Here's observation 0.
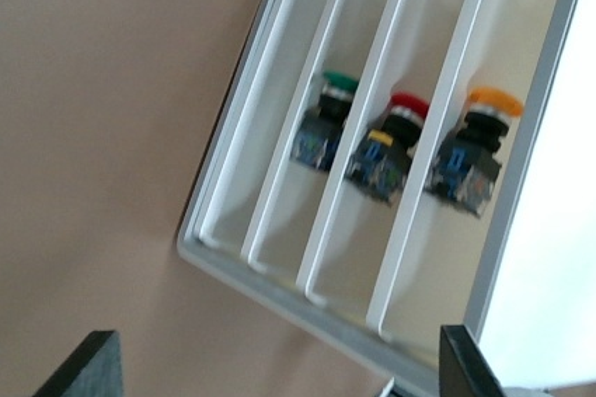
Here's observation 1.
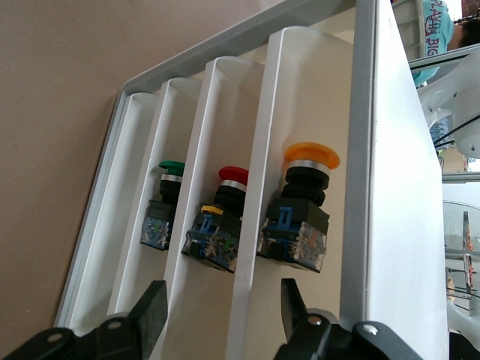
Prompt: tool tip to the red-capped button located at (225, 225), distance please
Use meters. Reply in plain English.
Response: Measured at the fingertips, my distance to the red-capped button located at (225, 225) is 0.06 meters.

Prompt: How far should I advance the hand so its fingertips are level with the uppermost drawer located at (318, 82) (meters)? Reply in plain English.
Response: To be level with the uppermost drawer located at (318, 82), the gripper must still advance 0.08 meters.

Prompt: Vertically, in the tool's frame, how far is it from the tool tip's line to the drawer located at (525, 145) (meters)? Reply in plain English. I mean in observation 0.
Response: For the arm to point straight at the drawer located at (525, 145), its up/down shift in the gripper's own frame is 0.05 meters up.

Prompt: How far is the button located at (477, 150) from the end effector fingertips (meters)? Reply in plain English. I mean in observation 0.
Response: Distance from the fingertips to the button located at (477, 150): 0.21 meters.

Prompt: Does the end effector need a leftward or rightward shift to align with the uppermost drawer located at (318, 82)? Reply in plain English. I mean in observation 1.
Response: With respect to the fingers, the uppermost drawer located at (318, 82) is located on the right.

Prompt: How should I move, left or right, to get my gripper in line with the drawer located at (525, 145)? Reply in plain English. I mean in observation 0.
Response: Measured against the claw, the drawer located at (525, 145) lies right.

